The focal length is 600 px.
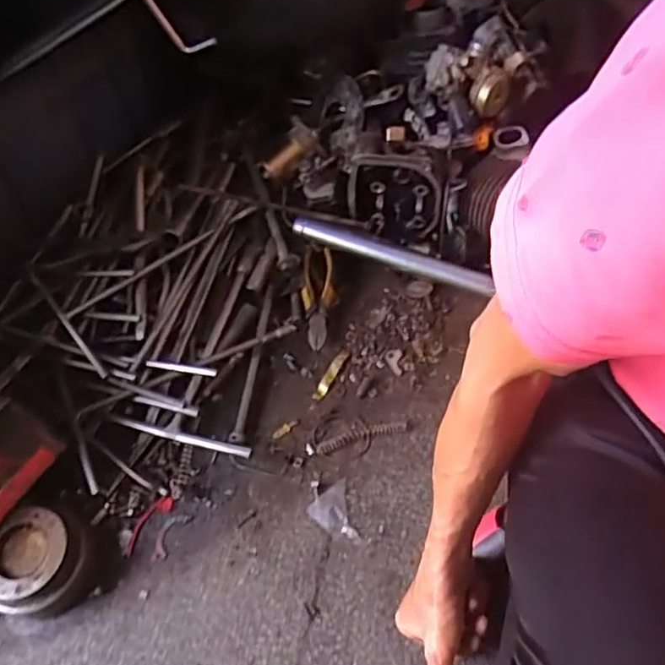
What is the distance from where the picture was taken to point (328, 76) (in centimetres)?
85.8

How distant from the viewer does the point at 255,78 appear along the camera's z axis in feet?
2.766

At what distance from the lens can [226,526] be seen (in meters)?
0.626

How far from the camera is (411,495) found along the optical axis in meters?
0.637

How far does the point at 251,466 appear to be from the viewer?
25.98 inches

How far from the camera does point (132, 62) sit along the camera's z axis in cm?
78.4

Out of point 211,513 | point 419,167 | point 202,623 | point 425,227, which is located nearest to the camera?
point 202,623

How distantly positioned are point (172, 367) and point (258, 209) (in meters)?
0.238

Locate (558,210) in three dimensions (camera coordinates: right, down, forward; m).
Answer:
(0.073, -0.039, 0.196)

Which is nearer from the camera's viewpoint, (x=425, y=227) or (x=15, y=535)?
(x=15, y=535)

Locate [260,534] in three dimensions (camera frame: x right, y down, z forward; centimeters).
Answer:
(-7.6, 21.5, 61.9)

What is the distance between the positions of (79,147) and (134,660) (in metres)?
0.613

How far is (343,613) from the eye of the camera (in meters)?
0.573

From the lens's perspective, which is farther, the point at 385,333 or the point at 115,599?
the point at 385,333

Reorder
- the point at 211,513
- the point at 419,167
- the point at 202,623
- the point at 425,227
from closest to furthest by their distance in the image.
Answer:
the point at 202,623
the point at 211,513
the point at 419,167
the point at 425,227

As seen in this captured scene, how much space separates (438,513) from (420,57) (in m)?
0.629

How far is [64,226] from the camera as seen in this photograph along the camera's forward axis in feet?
2.516

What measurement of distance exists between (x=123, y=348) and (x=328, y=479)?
29.8 cm

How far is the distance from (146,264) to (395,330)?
31.4 centimetres

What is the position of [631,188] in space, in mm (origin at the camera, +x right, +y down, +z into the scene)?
(80, -38, 163)

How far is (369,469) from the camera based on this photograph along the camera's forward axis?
65.5 cm

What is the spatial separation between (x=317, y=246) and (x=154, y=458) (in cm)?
33.7

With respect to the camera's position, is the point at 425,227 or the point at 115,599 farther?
the point at 425,227
